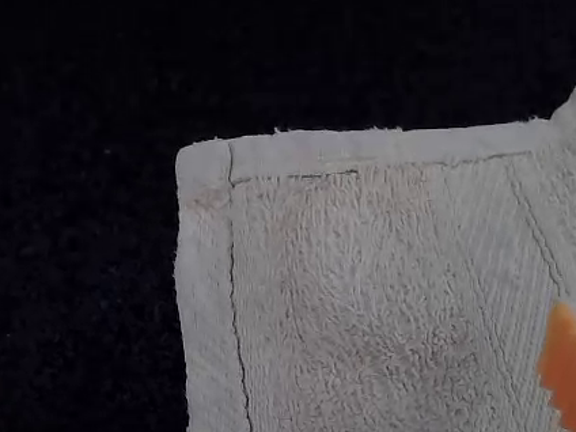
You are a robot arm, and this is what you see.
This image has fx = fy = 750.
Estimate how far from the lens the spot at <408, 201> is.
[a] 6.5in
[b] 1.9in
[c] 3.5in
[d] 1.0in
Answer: [a]
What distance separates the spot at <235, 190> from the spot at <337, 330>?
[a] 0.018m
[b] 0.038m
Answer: [b]
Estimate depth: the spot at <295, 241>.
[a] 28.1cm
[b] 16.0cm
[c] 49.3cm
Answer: [b]
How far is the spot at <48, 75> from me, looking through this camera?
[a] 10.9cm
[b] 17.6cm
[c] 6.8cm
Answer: [b]
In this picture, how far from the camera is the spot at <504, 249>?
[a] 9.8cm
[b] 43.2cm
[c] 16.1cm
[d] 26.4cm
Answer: [c]
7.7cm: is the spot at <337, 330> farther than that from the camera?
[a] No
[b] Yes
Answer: [b]
